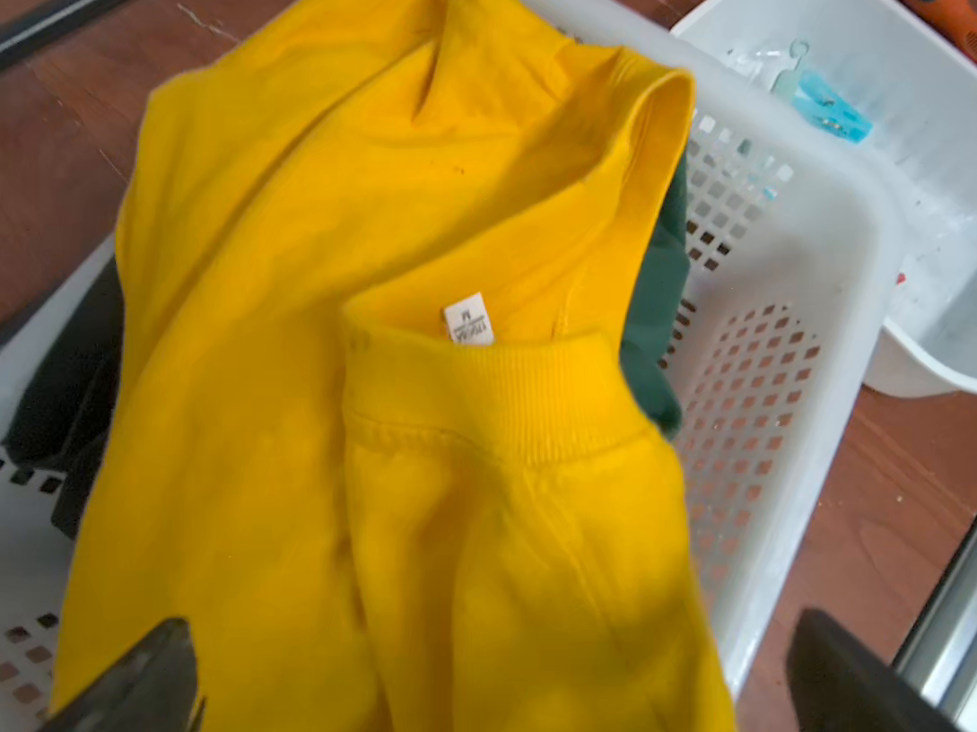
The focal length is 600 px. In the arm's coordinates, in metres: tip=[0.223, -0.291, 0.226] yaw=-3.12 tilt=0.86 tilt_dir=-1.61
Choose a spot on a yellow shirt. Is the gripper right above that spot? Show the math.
Yellow shirt: at (399, 509)
Spot straight below the gripper: (489, 620)
Gap right in the image ≈ -0.021 m
Gap up in the image ≈ 0.020 m
Image right, in the arm's axes = (cos(yaw), sin(yaw)) = (cos(-3.12), sin(-3.12)) = (-1.000, -0.022)
Image up, in the arm's axes = (-sin(yaw), cos(yaw)) = (0.022, -1.000)
Move = gap right × image right + gap up × image up = -0.021 × (-1.000, -0.022) + 0.020 × (0.022, -1.000) = (0.021, -0.020) m
Goal = tip + move = (0.223, -0.291) + (0.021, -0.020) = (0.244, -0.311) m
Length of the move = √(0.021² + (-0.020)²) = 0.029 m
Lined up (within 0.02 m)? 0.029 ≥ 0.02, so no
